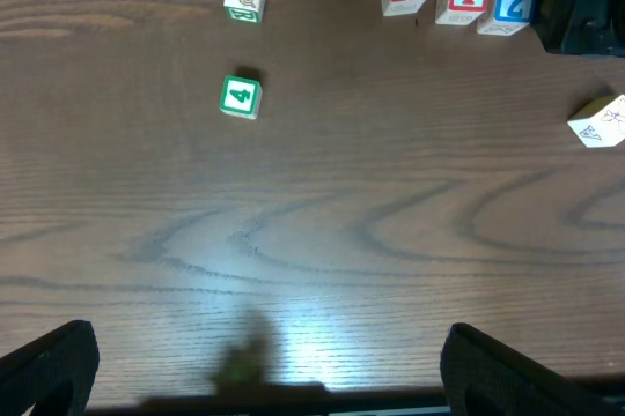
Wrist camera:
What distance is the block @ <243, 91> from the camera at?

I'd estimate 0.319 m.

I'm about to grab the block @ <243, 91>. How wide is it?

Just about 0.032 m.

